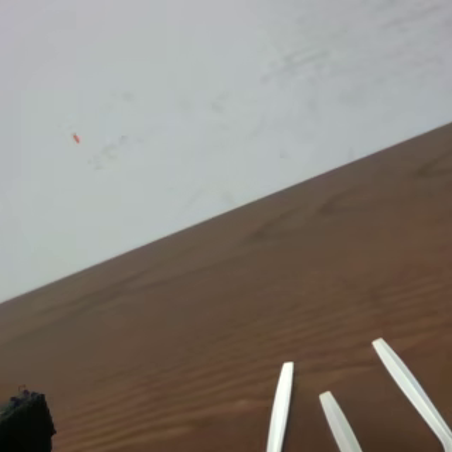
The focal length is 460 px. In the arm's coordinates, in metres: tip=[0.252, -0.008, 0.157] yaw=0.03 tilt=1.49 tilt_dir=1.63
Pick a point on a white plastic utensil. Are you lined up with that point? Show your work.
White plastic utensil: at (346, 439)
Spot straight below the gripper: below the image
Error right in the image ≈ -0.007 m
Error up in the image ≈ 0.114 m
Image right, in the arm's axes = (cos(yaw), sin(yaw)) = (cos(0.03), sin(0.03)) = (1.000, 0.030)
Image up, in the arm's axes = (-sin(yaw), cos(yaw)) = (-0.030, 1.000)
Move = error right × image right + error up × image up = -0.007 × (1.000, 0.030) + 0.114 × (-0.030, 1.000) = (-0.010, 0.114) m
Target = tip + move = (0.252, -0.008) + (-0.010, 0.114) = (0.242, 0.106) m
Distance to move = √((-0.010)² + 0.114²) = 0.114 m
Lined up (within 0.02 m)? 0.114 ≥ 0.02, so no
